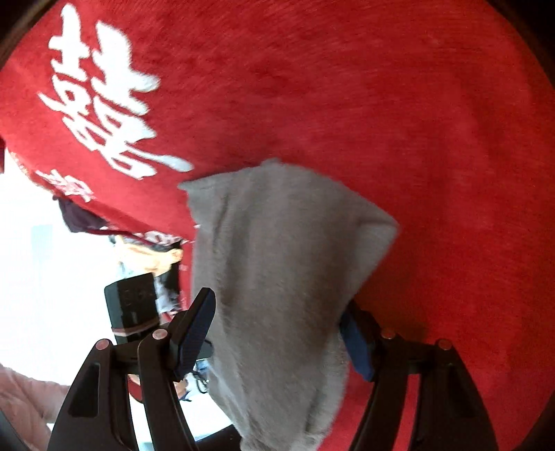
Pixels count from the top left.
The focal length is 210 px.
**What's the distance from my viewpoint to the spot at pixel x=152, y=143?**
~159 millimeters

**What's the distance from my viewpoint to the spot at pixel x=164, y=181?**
~248 millimeters

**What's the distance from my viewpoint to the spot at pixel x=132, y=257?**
~1080 millimeters

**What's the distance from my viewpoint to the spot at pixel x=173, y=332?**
~84 millimeters

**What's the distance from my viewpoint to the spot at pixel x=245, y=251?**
~153 millimeters

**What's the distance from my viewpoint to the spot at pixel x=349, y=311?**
~105 millimeters

